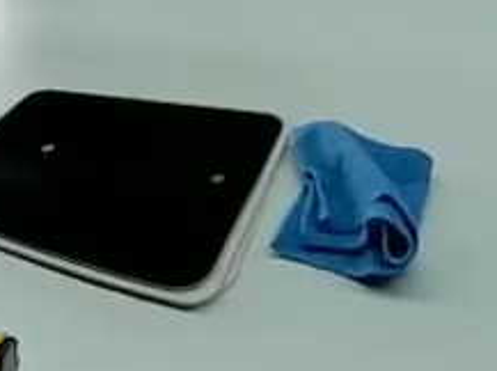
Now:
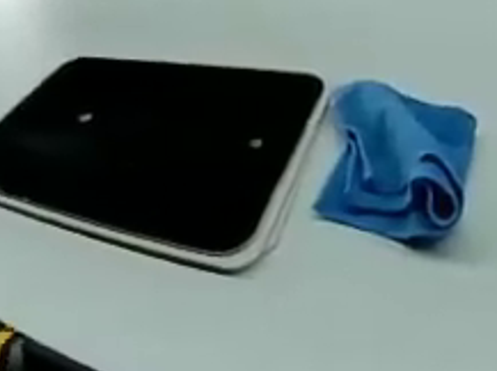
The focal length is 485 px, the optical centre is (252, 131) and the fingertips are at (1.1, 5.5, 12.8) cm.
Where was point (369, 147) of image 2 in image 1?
[326, 188]
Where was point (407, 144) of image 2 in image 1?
[363, 185]
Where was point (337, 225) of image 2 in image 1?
[294, 263]
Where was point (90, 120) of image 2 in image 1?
[52, 151]
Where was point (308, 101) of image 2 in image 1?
[267, 140]
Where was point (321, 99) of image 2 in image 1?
[280, 139]
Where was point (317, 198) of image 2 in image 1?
[274, 236]
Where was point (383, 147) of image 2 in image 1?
[340, 188]
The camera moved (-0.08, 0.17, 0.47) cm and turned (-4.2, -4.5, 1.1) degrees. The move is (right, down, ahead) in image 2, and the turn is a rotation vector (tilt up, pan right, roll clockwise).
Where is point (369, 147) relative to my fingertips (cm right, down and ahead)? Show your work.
Same point in image 1: (326, 188)
Lens distortion: small
With the camera's turn undone = (326, 188) rotated by (4.2, 4.5, -1.1) degrees = (366, 151)
Parallax in y = 151 - 147 = 4 px, too small to triangulate
Estimated depth ~ 24.5 cm
Right of the camera = (x - centre x) * depth / focal length = (369 - 252) * 24.5 / 485 = 5.9 cm
Down from the camera = (y - centre y) * depth / focal length = (147 - 131) * 24.5 / 485 = 0.8 cm
From the fingertips = (right, down, depth) - fingertips = (5.9, 0.8, 24.5) - (1.1, 5.5, 12.8) = (4.8, -4.7, 11.7) cm
Between the fingers? no
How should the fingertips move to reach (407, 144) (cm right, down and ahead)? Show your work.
Same point in image 1: (363, 185)
Lens distortion: small
With the camera's turn undone = (363, 185) rotated by (4.2, 4.5, -1.1) degrees = (404, 147)
Parallax in x = 404 - 407 = -3 px, too small to triangulate
Estimated depth ~ 22.2 cm
Right of the camera ~ 7.3 cm
Down from the camera ~ 0.6 cm
From the fingertips = (right, down, depth) - fingertips = (7.3, 0.6, 22.2) - (1.1, 5.5, 12.8) = (6.2, -4.9, 9.4) cm
Between the fingers? no
